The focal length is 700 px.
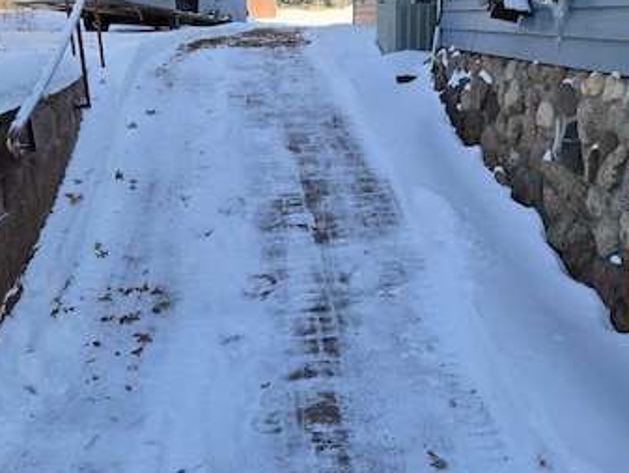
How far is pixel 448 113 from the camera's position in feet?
19.4

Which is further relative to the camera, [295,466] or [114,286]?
[114,286]

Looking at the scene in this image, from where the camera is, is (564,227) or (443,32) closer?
(564,227)

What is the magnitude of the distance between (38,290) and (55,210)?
2.67 feet

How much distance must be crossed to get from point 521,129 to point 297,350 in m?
2.30

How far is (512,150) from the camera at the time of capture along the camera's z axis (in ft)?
15.5

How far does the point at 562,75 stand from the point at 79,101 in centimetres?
354

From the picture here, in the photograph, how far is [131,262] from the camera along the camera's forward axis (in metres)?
4.10

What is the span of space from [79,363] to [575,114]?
9.61ft

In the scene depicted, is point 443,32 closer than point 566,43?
No

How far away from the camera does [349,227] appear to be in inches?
174

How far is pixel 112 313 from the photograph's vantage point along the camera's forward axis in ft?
12.1

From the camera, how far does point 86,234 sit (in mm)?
4334

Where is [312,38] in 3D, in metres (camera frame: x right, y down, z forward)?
(-0.02, -2.67, 9.29)

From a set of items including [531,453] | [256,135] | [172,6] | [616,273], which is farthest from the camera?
[172,6]

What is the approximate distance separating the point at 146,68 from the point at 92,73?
108cm

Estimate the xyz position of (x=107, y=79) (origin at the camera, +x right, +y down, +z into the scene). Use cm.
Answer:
(-189, -143, 631)

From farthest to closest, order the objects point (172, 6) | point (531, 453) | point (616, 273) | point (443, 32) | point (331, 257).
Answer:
point (172, 6) → point (443, 32) → point (331, 257) → point (616, 273) → point (531, 453)

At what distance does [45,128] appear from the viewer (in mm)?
4208

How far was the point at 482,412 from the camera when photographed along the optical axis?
9.65ft

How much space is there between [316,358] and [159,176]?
229 centimetres

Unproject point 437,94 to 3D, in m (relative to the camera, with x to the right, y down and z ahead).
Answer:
(1.12, -1.29, 6.28)

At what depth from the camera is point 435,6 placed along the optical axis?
277 inches
